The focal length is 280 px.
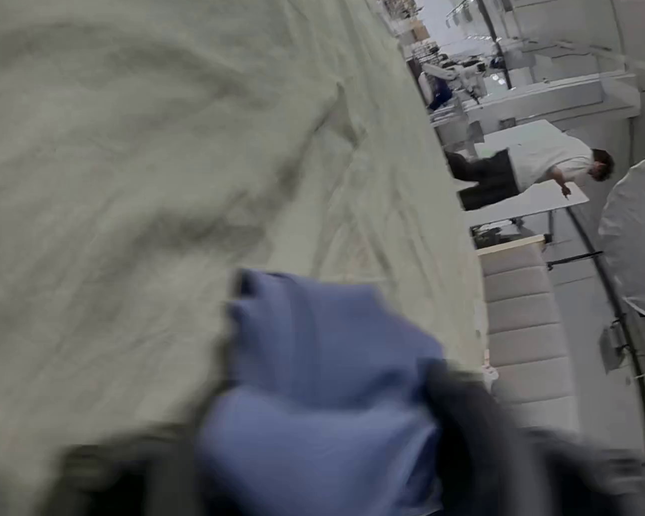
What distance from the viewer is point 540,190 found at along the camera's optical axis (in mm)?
2548

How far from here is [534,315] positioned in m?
0.944

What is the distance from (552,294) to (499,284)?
258 millimetres

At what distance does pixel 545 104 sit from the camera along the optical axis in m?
3.979

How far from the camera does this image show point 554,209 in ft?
7.297

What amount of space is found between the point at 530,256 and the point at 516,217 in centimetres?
173.9

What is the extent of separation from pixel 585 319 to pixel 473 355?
7160 millimetres

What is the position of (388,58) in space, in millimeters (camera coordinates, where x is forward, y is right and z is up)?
(522, 140, 450)

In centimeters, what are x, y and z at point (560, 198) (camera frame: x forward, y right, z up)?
(225.4, 251.8, 59.8)

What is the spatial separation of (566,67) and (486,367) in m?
7.507

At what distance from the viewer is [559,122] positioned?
412.1 cm

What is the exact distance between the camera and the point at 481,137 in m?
3.246

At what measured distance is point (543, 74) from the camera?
170.28 inches

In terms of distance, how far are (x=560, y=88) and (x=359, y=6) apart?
6343 millimetres

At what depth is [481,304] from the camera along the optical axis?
1.001 m

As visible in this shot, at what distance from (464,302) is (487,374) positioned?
321 mm

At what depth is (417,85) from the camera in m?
3.211

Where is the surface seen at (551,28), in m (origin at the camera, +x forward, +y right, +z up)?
(3.791, 5.512, 5.649)
